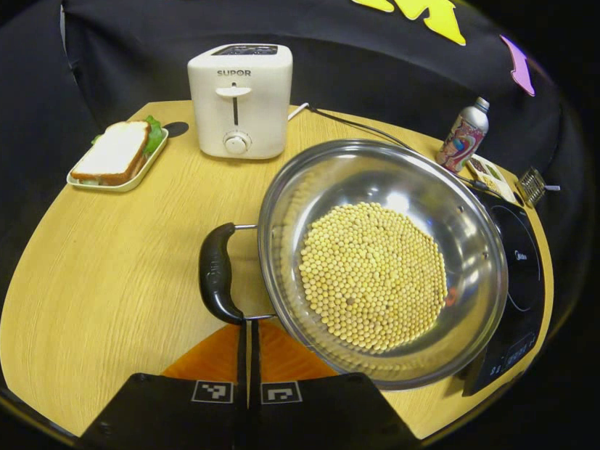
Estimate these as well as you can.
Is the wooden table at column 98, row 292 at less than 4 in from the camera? no
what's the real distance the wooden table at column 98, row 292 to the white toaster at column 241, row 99 10.8 in
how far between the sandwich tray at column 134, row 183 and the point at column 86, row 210 3.2 in
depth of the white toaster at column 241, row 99 8.2 in
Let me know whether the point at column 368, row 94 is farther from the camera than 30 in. no
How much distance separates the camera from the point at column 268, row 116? 9.2 in
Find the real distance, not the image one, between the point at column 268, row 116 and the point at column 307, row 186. 4.1 in
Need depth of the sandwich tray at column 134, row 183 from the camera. 9.0 in
